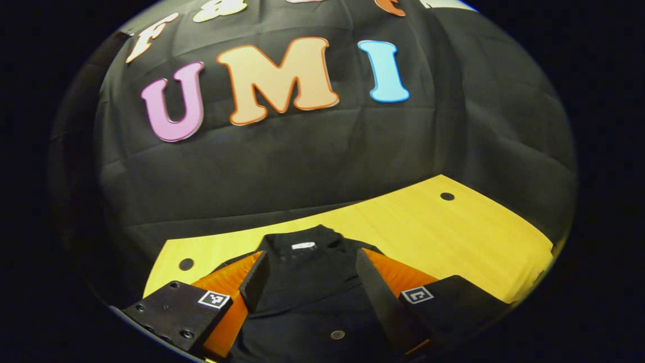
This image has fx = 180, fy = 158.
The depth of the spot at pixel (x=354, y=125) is 0.54m.
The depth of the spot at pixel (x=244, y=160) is 0.52m.
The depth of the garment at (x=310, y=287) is 0.29m.
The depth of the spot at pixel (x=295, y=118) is 0.50m.
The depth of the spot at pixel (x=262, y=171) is 0.54m.
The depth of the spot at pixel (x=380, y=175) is 0.62m.
